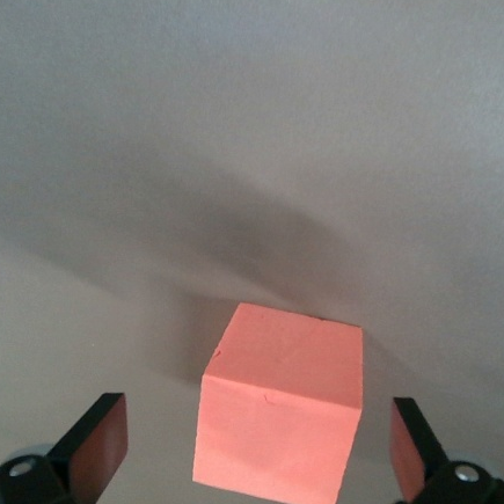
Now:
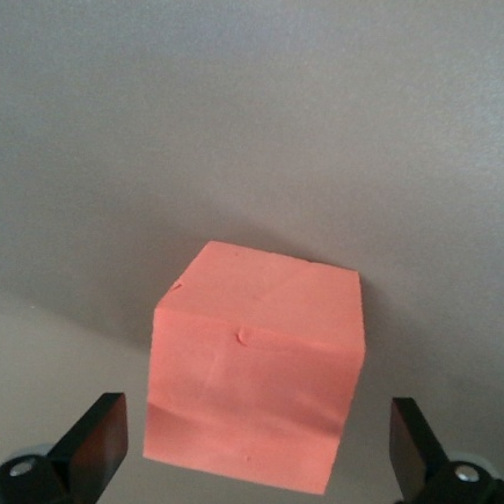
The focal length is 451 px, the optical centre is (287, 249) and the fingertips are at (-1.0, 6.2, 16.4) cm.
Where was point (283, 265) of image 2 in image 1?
[299, 326]
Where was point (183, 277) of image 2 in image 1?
[221, 344]
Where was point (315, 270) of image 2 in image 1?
[326, 329]
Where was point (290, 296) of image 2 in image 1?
[305, 359]
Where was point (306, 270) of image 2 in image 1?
[318, 329]
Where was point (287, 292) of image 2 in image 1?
[303, 355]
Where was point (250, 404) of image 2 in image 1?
[274, 446]
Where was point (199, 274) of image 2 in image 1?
[234, 339]
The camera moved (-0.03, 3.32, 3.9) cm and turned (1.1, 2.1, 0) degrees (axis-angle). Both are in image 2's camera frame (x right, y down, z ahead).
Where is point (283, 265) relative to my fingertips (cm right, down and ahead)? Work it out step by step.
Same point in image 1: (299, 326)
Lens distortion: small
Without the rotation = (299, 326) rotated by (-1.1, -2.1, 0) degrees = (282, 335)
Parallax in y = 335 − 265 = 70 px
Pixels from centre = 335 − 249 = 86 px
Depth = (focal length × move down − pixels from centre × move ahead) ÷ parallax = (451 × 3.32 − 86 × 3.9) ÷ 70 = (1497.32 − 335.4) ÷ 70 = 1161.92 ÷ 70 = 16.6 cm
Right of the camera = (x − centre x) × depth ÷ focal length = (283 − 287) × 16.6 ÷ 451 = -0.1 cm
Down from the camera = (y − centre y) × depth ÷ focal length = (265 − 249) × 16.6 ÷ 451 = 0.6 cm
Offset = (right, down, depth) − fingertips = (-0.1, 0.6, 16.6) − (-1.0, 6.2, 16.4) = (0.9, -5.6, 0.2) cm
Between the fingers? no
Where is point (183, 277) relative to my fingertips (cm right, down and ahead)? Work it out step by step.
Same point in image 1: (221, 344)
Lens distortion: small
Without the rotation = (221, 344) rotated by (-1.1, -2.1, 0) degrees = (204, 354)
Parallax in y = 354 − 277 = 77 px
Pixels from centre = 354 − 249 = 105 px
Depth = (focal length × move down − pixels from centre × move ahead) ÷ parallax = (451 × 3.32 − 105 × 3.9) ÷ 77 = (1497.32 − 409.5) ÷ 77 = 1087.82 ÷ 77 = 14.1 cm
Right of the camera = (x − centre x) × depth ÷ focal length = (183 − 287) × 14.1 ÷ 451 = -3.3 cm
Down from the camera = (y − centre y) × depth ÷ focal length = (277 − 249) × 14.1 ÷ 451 = 0.9 cm
Offset = (right, down, depth) − fingertips = (-3.3, 0.9, 14.1) − (-1.0, 6.2, 16.4) = (-2.3, -5.3, -2.3) cm
Between the fingers? no
